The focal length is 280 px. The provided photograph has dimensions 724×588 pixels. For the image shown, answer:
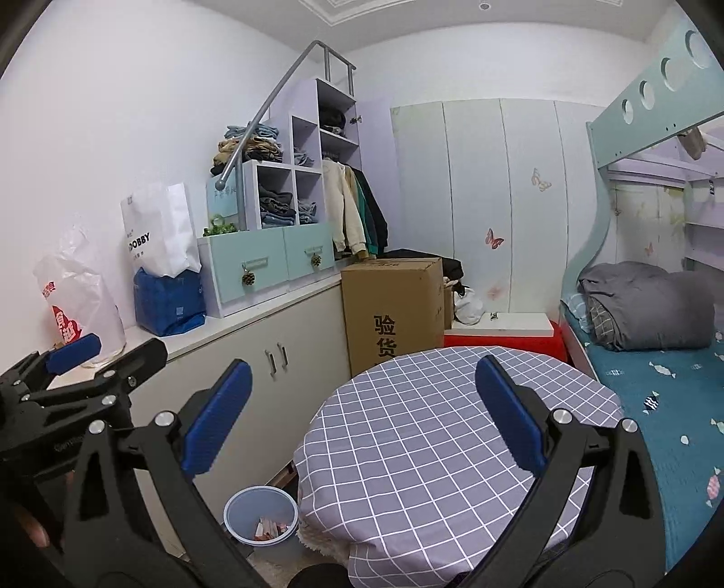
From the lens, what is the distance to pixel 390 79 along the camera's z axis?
1.697 m

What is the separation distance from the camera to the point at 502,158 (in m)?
1.519

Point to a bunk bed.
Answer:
[656, 362]

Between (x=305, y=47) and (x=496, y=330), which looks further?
(x=305, y=47)

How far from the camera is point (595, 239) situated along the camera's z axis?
1.323 meters

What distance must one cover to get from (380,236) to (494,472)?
4.785ft

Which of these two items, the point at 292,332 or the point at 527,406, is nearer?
the point at 527,406

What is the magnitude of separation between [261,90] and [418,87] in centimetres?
108.2

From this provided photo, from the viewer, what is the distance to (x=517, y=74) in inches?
51.31

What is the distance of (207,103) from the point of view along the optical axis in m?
1.053

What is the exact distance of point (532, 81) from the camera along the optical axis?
4.166 feet

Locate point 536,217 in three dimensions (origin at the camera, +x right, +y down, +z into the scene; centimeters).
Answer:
(110.6, -39.1, 150.8)

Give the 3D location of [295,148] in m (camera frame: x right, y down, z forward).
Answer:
(-0.375, -0.724, 1.400)

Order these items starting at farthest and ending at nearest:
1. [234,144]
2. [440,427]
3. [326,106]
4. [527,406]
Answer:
[326,106], [234,144], [440,427], [527,406]

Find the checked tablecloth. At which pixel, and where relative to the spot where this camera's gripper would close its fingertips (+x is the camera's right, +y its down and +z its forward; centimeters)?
(435, 448), offset (10.8, 22.1, 22.8)

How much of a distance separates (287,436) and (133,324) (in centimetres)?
79.8

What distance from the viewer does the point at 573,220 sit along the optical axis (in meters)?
1.389

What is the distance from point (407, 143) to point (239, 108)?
1130 millimetres

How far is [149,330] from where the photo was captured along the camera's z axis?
31.13 inches
